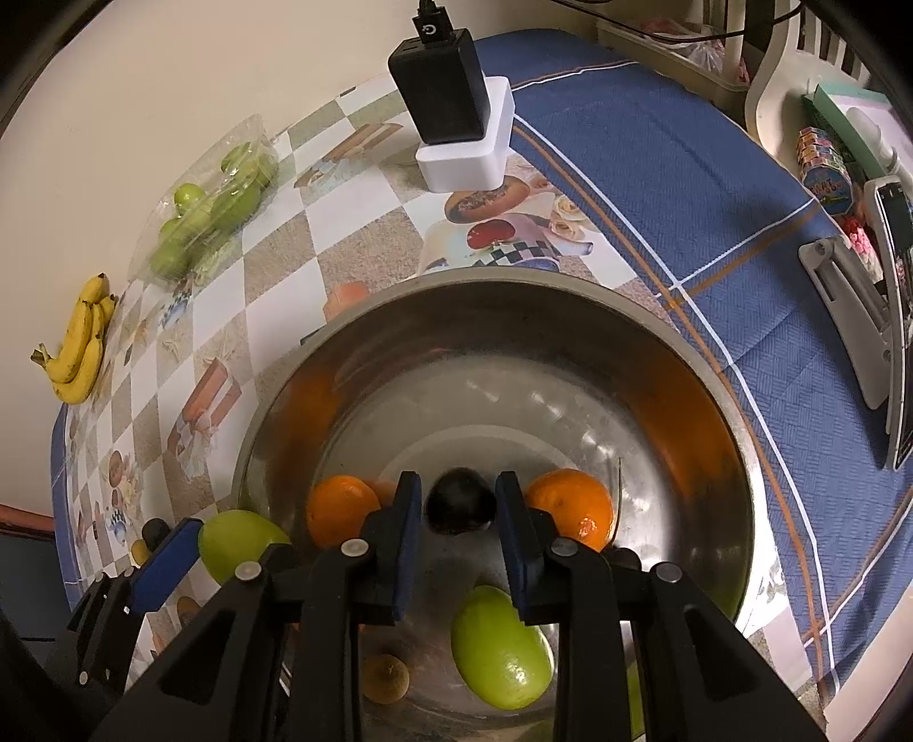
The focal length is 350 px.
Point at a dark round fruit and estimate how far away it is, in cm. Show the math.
Location: (461, 503)
Endpoints: (453, 468), (465, 533)
Size in pixels = √((465 - 453)² + (533 - 468)²) = 66 px
Real size ≈ 2.4 cm
Distance = focal length · real size / size in pixels = 350 · 2.4 / 66 = 12.7 cm
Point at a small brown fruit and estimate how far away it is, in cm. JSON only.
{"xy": [385, 679], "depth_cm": 11.6}
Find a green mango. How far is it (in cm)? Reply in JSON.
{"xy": [501, 648], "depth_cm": 9.9}
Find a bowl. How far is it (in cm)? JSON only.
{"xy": [513, 291], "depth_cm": 13.5}
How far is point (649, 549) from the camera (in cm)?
12.0
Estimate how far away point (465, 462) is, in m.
0.152
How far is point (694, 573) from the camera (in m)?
0.106
